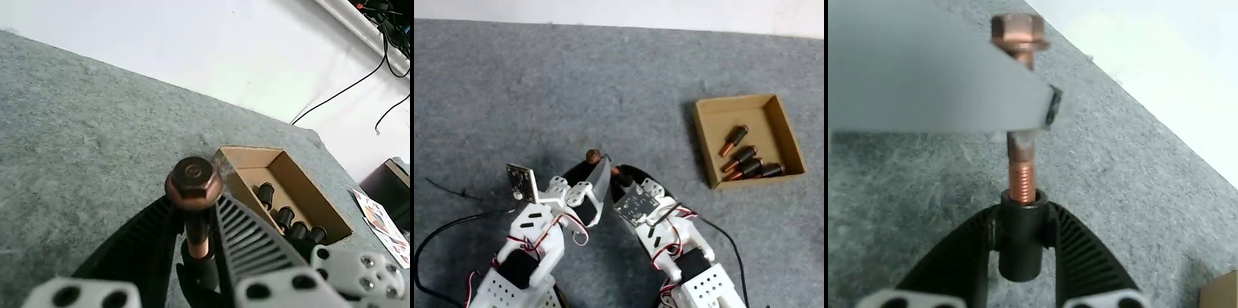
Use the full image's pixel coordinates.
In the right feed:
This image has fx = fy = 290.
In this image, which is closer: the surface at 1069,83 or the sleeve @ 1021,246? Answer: The sleeve @ 1021,246.
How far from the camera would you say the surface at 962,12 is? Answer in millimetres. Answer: Approximately 388 mm.
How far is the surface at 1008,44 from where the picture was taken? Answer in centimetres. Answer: Approximately 8.8 cm.
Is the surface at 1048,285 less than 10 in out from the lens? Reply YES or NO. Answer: YES.
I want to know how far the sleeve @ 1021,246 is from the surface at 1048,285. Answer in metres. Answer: Approximately 0.096 m.
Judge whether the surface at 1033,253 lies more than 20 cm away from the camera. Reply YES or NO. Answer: NO.
